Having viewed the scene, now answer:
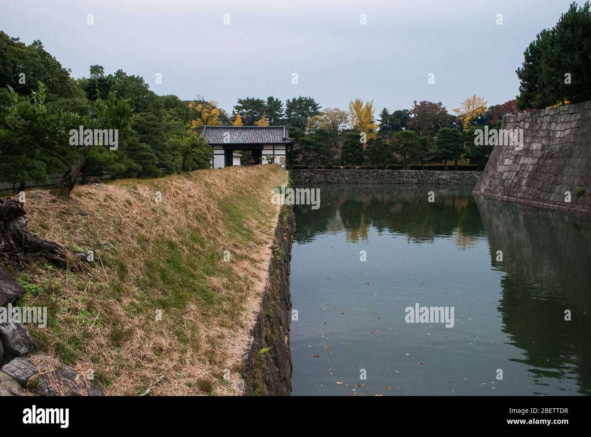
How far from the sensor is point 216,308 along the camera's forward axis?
5.68m

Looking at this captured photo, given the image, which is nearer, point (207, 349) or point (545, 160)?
point (207, 349)

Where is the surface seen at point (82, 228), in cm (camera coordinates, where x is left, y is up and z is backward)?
(238, -11, -521)

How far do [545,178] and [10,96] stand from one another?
28046 mm

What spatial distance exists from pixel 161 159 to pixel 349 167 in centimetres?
3702

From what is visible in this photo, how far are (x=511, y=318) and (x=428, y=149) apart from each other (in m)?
47.8

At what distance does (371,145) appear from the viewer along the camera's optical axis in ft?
177

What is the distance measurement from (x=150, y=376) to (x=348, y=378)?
12.0 ft

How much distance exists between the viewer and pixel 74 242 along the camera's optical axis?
15.9ft

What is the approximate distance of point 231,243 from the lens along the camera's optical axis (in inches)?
359

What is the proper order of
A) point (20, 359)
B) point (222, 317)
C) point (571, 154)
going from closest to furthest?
point (20, 359) < point (222, 317) < point (571, 154)

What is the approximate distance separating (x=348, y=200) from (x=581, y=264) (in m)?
21.2

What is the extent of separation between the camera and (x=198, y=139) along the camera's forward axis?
1475cm

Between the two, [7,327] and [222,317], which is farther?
[222,317]

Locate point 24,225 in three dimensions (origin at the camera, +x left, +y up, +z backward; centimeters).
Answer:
(246, -6, -423)

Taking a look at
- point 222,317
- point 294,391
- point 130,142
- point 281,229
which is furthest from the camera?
point 130,142

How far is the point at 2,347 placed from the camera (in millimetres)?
3092

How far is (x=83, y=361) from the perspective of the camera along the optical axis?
3564 millimetres

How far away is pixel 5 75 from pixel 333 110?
60678 mm

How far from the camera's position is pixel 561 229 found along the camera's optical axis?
1947 centimetres

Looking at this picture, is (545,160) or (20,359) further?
(545,160)

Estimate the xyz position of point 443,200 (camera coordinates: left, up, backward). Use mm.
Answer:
(-11098, 1347, -34875)

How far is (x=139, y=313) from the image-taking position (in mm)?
4586
